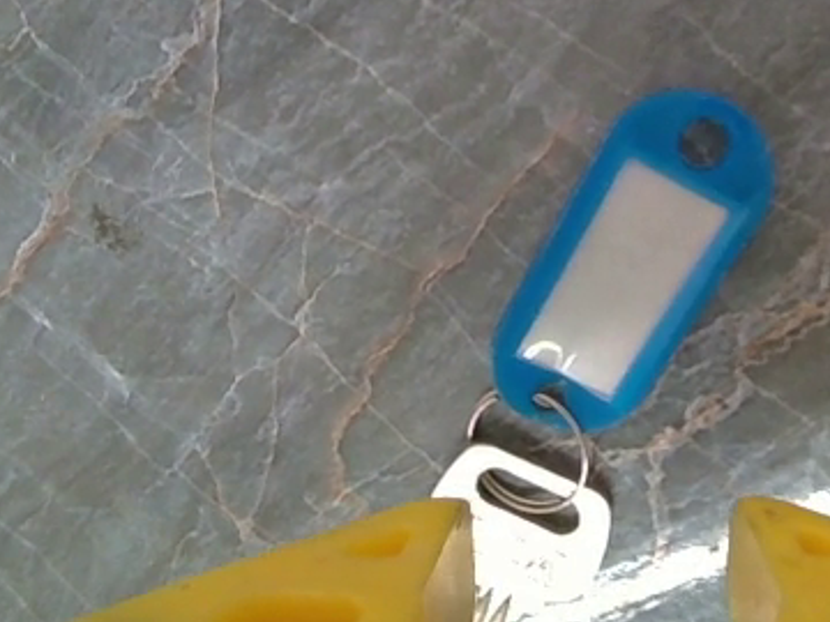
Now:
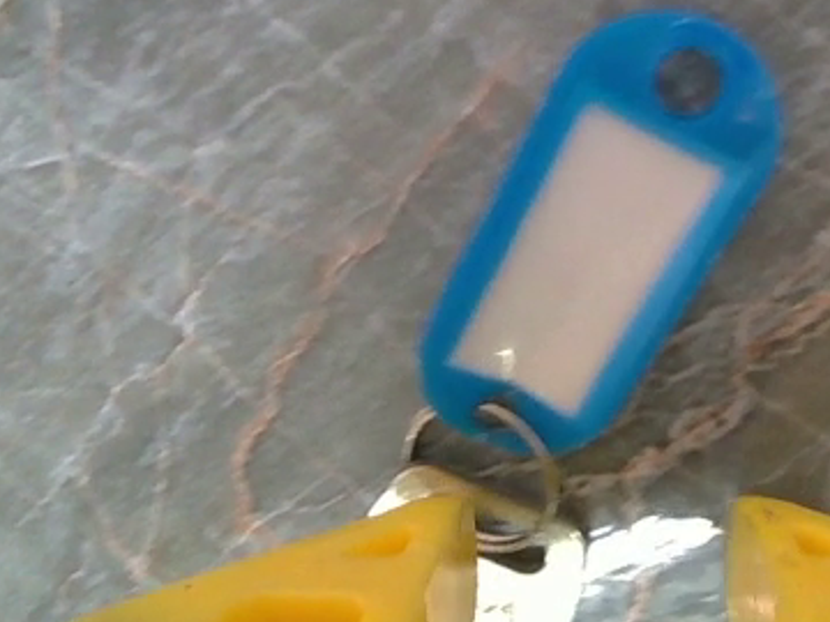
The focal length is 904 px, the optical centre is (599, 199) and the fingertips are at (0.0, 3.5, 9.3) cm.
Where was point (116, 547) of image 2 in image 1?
[227, 510]
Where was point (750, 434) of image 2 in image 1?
[747, 416]
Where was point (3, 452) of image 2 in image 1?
[139, 430]
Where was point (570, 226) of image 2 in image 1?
[611, 252]
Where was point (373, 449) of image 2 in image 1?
[447, 427]
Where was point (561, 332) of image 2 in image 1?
[601, 335]
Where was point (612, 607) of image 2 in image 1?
[633, 560]
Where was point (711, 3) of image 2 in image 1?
[721, 84]
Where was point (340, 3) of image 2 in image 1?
[440, 77]
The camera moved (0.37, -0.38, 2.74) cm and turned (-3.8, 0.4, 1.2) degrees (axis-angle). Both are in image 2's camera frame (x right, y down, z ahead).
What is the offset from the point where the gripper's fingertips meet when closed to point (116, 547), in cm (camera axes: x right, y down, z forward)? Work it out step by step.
In image 1: (227, 510)
Lens distortion: small
Without the rotation = (227, 510) rotated by (3.8, -0.4, -1.2) degrees = (233, 453)
Shift in x = 233 - 116 = 117 px
Pixels from centre = 233 - 599 = -366 px
Depth = (focal length * move right - pixels from centre * move ahead) / shift = (904 * 0.37 - (-366) * 2.74) / 117 = (334.48 - (-1002.84)) / 117 = 1337.32 / 117 = 11.4 cm
Right of the camera = (x - centre x) * depth / focal length = (116 - 599) * 11.4 / 904 = -6.1 cm
Down from the camera = (y - centre y) * depth / focal length = (547 - 199) * 11.4 / 904 = 4.4 cm
Offset = (right, down, depth) - fingertips = (-6.1, 4.4, 11.4) - (0.0, 3.5, 9.3) = (-6.1, 0.9, 2.1) cm
Between the fingers? no
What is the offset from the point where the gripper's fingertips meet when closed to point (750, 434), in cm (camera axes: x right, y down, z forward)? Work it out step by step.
In image 1: (747, 416)
Lens distortion: small
Without the rotation = (747, 416) rotated by (3.8, -0.4, -1.2) degrees = (742, 350)
Shift in y = 350 - 434 = -84 px
Pixels from centre = 350 - 199 = 151 px
Depth = (focal length * move down - pixels from centre * move ahead) / shift = (904 * (-0.38) - 151 * 2.74) / (-84) = (-343.52 - 413.74) / (-84) = -757.26 / (-84) = 9.0 cm
Right of the camera = (x - centre x) * depth / focal length = (750 - 599) * 9.0 / 904 = 1.5 cm
Down from the camera = (y - centre y) * depth / focal length = (434 - 199) * 9.0 / 904 = 2.3 cm
Offset = (right, down, depth) - fingertips = (1.5, 2.3, 9.0) - (0.0, 3.5, 9.3) = (1.5, -1.2, -0.3) cm
Between the fingers? maybe
